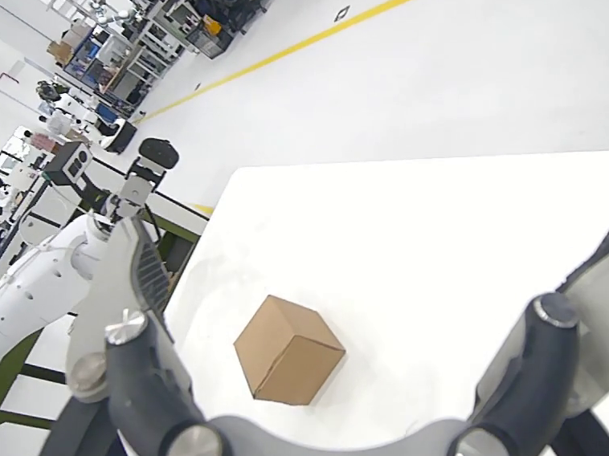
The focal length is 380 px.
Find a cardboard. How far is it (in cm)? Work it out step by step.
Pixel: (287, 349)
Opposite edges: (254, 397), (315, 312)
Size in the image = √((315 - 254)² + (397 - 312)²) = 105 px
True size ≈ 11.8 cm
Distance = focal length · true size / size in the image = 380 · 11.8 / 105 = 42.7 cm
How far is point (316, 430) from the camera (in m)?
0.42
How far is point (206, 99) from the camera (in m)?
3.69
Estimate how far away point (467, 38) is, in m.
1.63
